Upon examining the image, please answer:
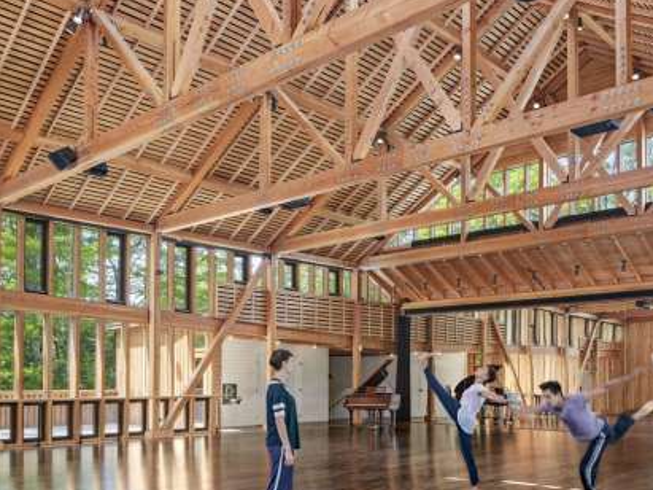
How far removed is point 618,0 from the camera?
9.57 m

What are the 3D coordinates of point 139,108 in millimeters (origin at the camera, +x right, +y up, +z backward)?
(-3432, 2489, -14587)

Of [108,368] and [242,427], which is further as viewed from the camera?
[242,427]

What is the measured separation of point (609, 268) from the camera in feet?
60.3

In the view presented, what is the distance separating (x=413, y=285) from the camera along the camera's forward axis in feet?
74.0

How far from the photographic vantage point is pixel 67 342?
54.1ft

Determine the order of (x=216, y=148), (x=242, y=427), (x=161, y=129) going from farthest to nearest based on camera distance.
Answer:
(x=242, y=427) > (x=216, y=148) > (x=161, y=129)

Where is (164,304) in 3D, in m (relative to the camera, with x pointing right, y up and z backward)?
(-3.65, -1.35, -17.92)

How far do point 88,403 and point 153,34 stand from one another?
7748 millimetres

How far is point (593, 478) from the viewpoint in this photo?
7953mm

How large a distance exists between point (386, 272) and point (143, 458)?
11436 mm

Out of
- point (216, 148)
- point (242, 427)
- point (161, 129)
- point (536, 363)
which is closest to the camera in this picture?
point (161, 129)

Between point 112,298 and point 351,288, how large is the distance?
7.54 meters

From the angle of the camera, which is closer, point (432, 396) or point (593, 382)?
point (432, 396)

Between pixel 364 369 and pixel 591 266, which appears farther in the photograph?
pixel 364 369

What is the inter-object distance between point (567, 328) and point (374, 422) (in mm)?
10955

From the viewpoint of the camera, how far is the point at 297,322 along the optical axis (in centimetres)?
2057

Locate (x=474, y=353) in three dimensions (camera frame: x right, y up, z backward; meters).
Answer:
(4.81, -3.54, -25.52)

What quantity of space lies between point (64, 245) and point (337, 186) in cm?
719

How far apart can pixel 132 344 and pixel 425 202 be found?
8.46 meters

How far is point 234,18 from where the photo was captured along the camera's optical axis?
1384cm

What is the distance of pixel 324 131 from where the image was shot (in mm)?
17181

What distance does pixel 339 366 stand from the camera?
2413cm
